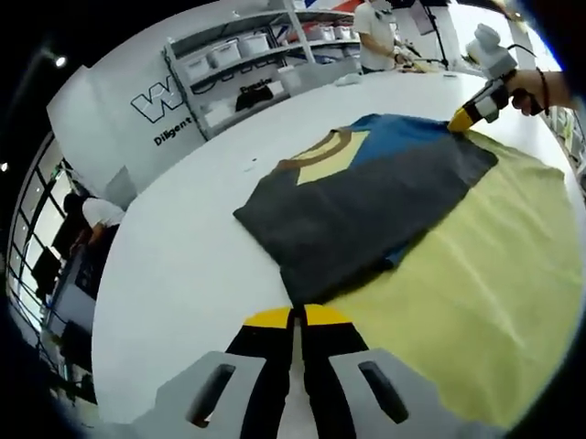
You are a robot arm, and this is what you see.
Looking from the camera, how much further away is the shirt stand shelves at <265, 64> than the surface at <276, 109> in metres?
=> 1.38
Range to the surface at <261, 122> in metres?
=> 0.63
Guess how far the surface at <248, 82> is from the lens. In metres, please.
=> 2.14
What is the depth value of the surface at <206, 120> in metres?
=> 1.55
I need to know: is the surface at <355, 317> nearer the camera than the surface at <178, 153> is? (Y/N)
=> Y
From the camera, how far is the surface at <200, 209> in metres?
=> 0.29
